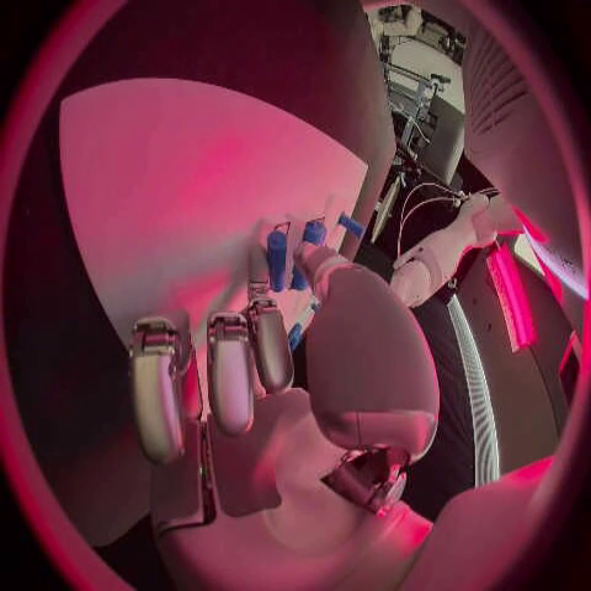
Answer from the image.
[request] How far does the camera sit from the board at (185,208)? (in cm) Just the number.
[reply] 7.0
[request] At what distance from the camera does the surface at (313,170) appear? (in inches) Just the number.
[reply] 5.6
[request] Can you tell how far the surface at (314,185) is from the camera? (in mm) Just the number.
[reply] 158
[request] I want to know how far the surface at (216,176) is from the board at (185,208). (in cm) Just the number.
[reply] 2.2
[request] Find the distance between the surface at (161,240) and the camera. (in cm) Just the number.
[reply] 6.7
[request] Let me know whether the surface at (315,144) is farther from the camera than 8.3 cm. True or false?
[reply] true
